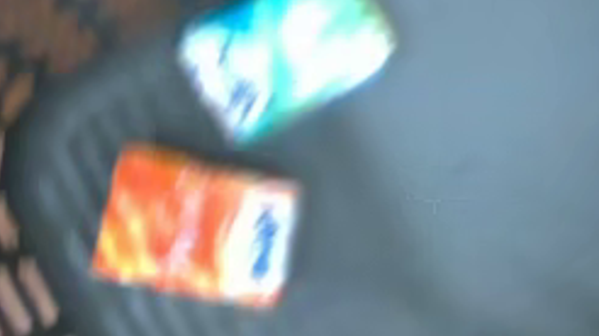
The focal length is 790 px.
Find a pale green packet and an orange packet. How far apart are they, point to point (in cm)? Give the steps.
Pale green packet: pixel (288, 45), depth ≈ 32.3 cm
Orange packet: pixel (198, 220), depth ≈ 31.7 cm
Offset in the image plane ≈ 8.0 cm
Depth offset = 32.3 - 31.7 = 0.6 cm
Total distance = √(offset in the image plane² + depth offset²) = √(8.0² + 0.6²) = 8.0 cm
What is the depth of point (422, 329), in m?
0.353
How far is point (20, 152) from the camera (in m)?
0.331
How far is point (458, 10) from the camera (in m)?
0.356
